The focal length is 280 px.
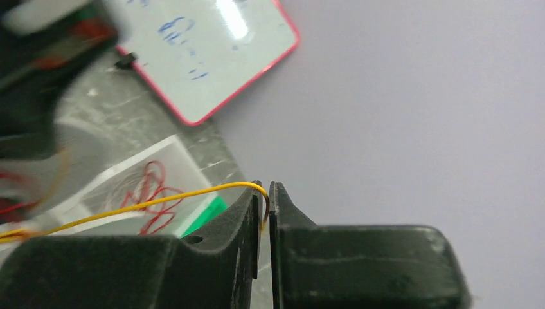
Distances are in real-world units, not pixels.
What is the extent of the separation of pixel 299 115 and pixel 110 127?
359mm

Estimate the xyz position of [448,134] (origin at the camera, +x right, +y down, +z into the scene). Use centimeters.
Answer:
(31.6, -3.4, 51.0)

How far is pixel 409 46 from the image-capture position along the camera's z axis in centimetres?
50.6

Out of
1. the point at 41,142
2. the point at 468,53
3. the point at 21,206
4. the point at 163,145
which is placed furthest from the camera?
the point at 468,53

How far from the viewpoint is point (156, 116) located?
0.53 meters

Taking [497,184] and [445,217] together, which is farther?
[445,217]

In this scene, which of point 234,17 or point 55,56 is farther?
point 234,17

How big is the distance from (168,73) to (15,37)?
19.28 inches

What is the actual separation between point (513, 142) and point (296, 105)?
15.64 inches

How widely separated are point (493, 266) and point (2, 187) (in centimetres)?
70.6

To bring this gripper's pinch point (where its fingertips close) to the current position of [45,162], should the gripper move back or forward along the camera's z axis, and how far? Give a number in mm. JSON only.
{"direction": "forward", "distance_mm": 21}

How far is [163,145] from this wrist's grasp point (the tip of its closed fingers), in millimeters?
310

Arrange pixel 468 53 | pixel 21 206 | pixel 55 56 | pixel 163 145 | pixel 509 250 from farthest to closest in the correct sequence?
pixel 509 250 > pixel 468 53 > pixel 163 145 > pixel 21 206 > pixel 55 56

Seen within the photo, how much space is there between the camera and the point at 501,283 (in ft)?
1.73

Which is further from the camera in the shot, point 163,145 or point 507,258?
point 507,258

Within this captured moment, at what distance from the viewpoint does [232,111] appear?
2.190 feet

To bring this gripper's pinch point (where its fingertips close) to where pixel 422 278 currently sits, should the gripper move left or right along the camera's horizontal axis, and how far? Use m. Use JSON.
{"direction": "right", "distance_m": 0.022}

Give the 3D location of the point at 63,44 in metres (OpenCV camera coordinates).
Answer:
(-0.057, -0.029, 0.073)

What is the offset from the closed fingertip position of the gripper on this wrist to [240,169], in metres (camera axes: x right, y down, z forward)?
(-0.087, 0.022, 0.538)

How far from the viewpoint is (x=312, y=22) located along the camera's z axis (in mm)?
561

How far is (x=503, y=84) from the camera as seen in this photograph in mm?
463

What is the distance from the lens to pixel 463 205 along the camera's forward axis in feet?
1.72

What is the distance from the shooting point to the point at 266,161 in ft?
2.17

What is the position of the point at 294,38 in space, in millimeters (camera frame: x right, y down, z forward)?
(34, -237, 578)

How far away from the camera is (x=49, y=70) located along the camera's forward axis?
7.9 cm

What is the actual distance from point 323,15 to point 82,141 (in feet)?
1.66

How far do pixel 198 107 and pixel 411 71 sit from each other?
0.41 metres
